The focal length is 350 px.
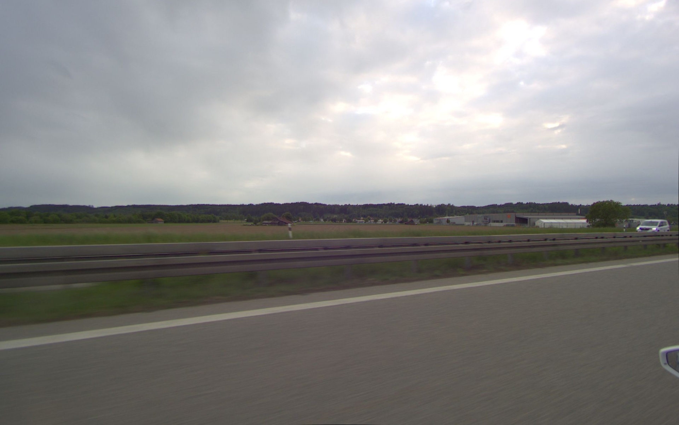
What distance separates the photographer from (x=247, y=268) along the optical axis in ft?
20.8

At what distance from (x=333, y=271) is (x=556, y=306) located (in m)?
4.59

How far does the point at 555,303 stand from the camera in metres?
6.03

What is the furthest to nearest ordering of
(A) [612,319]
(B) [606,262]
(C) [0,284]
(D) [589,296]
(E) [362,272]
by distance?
(B) [606,262]
(E) [362,272]
(D) [589,296]
(A) [612,319]
(C) [0,284]

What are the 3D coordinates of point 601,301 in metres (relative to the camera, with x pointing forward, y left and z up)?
(6.22, -4.62, -1.48)

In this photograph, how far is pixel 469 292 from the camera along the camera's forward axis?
6787 millimetres

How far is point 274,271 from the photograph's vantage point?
781 centimetres

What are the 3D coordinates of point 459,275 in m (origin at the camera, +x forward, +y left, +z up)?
(8.47, -2.87, -1.42)

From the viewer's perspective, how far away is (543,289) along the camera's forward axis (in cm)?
723

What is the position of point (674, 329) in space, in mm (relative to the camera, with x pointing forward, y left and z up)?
(4705, -4488, -1488)

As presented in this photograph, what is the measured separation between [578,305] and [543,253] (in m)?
6.64

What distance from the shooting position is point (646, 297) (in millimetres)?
6634

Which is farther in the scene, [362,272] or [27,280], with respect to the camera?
[362,272]

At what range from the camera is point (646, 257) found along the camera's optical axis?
13.2 metres

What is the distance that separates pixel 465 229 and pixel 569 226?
753 inches

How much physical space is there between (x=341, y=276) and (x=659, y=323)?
5462 mm

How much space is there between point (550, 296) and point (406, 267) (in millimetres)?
3387

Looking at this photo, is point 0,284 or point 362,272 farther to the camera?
point 362,272

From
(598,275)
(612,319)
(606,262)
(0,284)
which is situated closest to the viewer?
(0,284)

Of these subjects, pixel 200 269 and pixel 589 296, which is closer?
pixel 200 269

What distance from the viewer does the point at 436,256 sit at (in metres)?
8.86

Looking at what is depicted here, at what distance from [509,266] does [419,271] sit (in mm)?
3117

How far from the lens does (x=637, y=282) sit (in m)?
8.16
